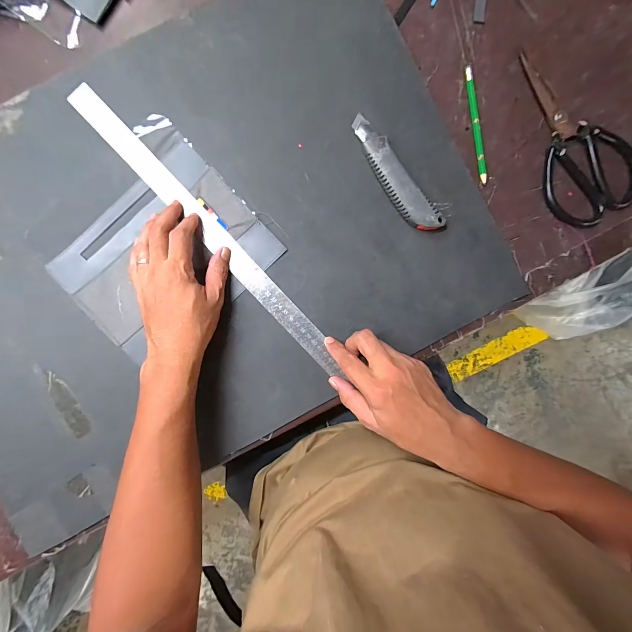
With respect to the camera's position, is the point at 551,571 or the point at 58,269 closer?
the point at 551,571

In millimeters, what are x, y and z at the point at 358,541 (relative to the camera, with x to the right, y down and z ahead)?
(36, 195, 271)

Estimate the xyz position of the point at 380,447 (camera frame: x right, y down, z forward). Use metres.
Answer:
(0.072, 0.148, 0.356)

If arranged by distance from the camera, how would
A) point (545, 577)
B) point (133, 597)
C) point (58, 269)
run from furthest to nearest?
point (58, 269) > point (133, 597) > point (545, 577)

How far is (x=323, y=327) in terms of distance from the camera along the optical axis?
37.7cm

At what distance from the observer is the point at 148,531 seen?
0.935 feet

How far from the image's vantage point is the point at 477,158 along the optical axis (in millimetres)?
376

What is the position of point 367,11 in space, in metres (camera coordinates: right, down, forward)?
(0.060, -0.353, 0.365)

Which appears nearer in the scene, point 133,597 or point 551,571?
point 551,571

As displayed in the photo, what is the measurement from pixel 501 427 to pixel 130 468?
1.321 m

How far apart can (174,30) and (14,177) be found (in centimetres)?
25.5

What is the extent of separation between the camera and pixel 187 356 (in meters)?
0.316

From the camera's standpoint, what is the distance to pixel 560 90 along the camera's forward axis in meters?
0.381

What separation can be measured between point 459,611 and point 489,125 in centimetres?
47.9

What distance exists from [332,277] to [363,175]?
0.406ft

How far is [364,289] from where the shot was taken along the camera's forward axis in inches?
14.77

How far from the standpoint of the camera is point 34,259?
1.221ft

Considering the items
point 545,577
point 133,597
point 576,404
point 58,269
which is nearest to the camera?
point 545,577

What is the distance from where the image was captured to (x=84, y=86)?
1.200ft

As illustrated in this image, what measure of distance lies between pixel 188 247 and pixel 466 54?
0.403m

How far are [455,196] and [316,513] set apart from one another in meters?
0.384

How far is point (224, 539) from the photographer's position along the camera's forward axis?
1.179m
